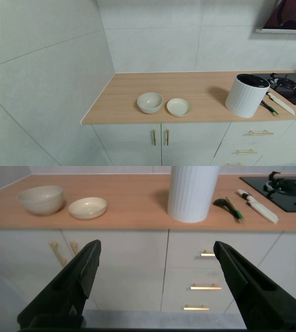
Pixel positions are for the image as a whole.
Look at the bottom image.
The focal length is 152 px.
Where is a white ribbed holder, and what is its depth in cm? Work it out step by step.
Position in the image: (193, 191)
Endpoints: (169, 191), (212, 195)
Span in the image = √((212 − 169)² + (195 − 191)²) = 43 px
True span ≈ 12.8 cm
Distance from the camera = focal length × true span / span in the image = 152 × 12.8 / 43 = 45.2 cm
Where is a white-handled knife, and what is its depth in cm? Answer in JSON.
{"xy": [258, 205], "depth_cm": 55.7}
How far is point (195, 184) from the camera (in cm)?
40.2
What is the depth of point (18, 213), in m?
0.538
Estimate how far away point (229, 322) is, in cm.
95.9
